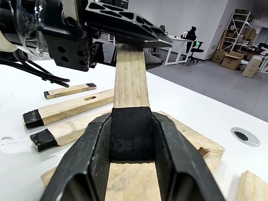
Check which of the light tan wooden crossbar located at (130,79) and the surface at (122,155) is farther from the camera.
light tan wooden crossbar located at (130,79)

How far off is the surface at (116,171) from whoever took this picture, in inches?
6.2

How far is the light tan wooden crossbar located at (130,79) away from the surface at (122,155), in inches?
2.4

How far from the camera would you say the surface at (110,27) is, in inches?
4.3

Can you tell me whether the surface at (133,191) or the surface at (234,190) is closer to the camera?
surface at (133,191)

please estimate depth for the surface at (57,46)
Measure in inches.
4.1

Please verify whether the lens is less than 7 in from the surface at (106,162). (yes/no)
yes

If I drew a straight line from the surface at (110,27) to the surface at (133,191), how long would it be, in inches?
6.5

